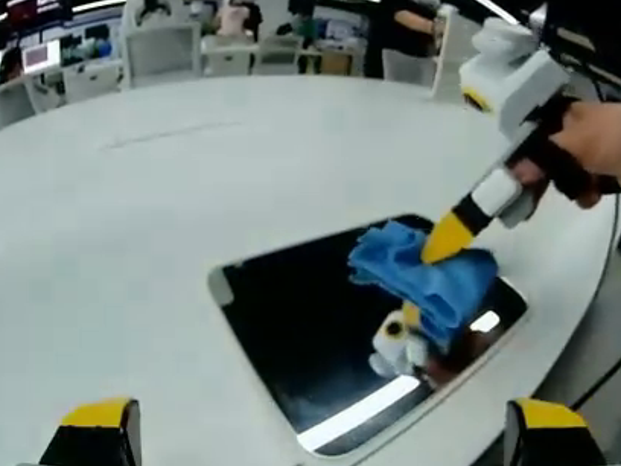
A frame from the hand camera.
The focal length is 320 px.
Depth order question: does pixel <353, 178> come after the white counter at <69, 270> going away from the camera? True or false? True
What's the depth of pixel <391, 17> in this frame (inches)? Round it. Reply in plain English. Around 54 in.
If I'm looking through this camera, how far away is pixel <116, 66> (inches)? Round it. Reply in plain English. It's about 86 in away.
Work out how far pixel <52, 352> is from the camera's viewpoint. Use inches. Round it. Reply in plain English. I'd say 6 in.
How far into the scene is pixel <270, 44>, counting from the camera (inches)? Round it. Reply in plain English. Its depth is about 115 in.
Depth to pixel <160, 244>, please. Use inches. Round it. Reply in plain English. Approximately 10 in.
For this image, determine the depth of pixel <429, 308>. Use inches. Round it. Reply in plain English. Close to 8 in.
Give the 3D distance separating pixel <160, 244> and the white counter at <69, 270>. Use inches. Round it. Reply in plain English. Somewhere around 4 in.
